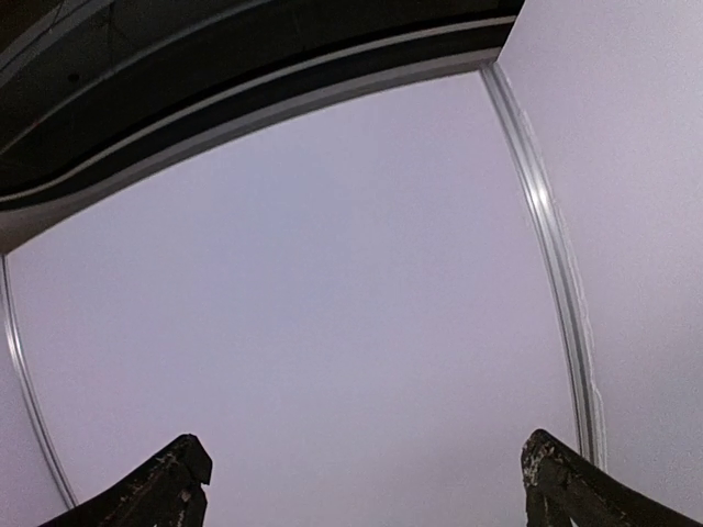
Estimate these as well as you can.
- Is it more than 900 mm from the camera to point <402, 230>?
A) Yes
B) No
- B
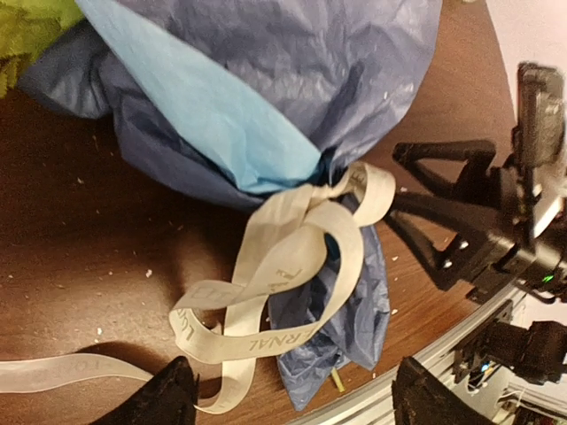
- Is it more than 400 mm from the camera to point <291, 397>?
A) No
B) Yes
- A
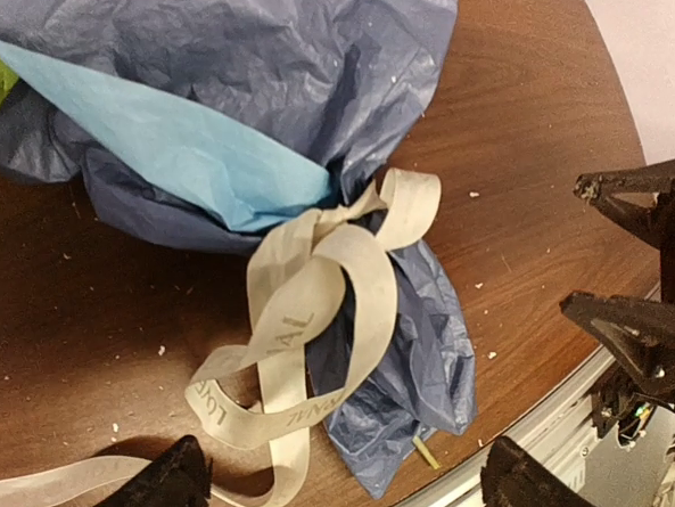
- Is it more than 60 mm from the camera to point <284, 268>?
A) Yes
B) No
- A
